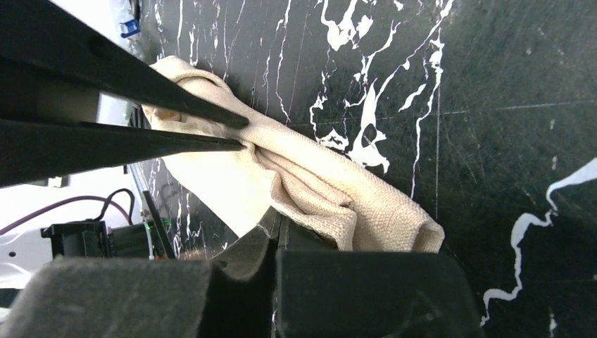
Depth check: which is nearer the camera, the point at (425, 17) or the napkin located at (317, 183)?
point at (425, 17)
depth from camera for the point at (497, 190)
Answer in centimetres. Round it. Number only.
8
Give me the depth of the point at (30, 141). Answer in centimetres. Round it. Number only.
9
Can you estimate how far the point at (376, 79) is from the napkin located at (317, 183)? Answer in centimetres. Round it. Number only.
5
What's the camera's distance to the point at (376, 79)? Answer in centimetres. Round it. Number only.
11
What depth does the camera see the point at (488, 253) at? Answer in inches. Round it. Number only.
3
